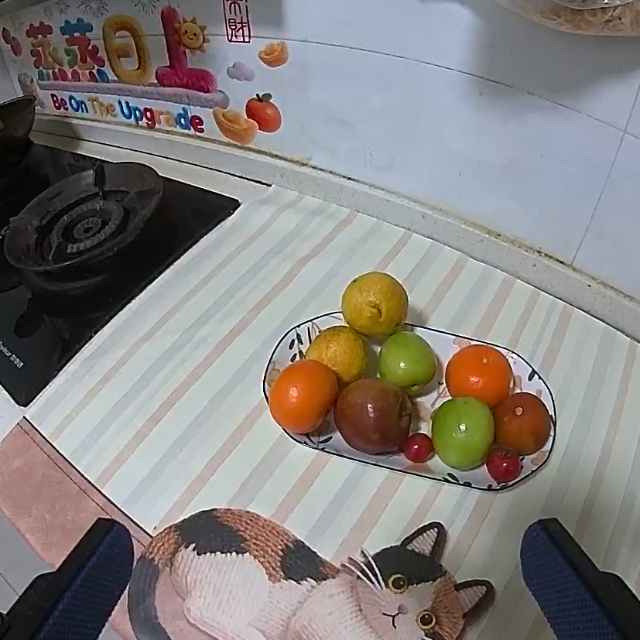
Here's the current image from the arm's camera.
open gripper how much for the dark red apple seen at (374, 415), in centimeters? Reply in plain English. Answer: Measured across, the dark red apple seen at (374, 415) comes to 6.7 centimeters.
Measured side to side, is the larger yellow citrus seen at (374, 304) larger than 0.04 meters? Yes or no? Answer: Yes.
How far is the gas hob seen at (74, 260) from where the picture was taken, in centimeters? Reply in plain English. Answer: The gas hob seen at (74, 260) lies at roughly 51.2 centimeters from the camera.
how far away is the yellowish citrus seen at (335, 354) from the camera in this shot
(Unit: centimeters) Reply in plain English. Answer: The yellowish citrus seen at (335, 354) is at a depth of 42.0 centimeters.
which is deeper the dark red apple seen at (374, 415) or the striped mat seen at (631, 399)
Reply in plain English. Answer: For the dark red apple seen at (374, 415) versus the striped mat seen at (631, 399), the deeper object is the striped mat.
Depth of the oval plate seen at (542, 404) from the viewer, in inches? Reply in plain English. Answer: The oval plate seen at (542, 404) is at a depth of 15.1 inches.
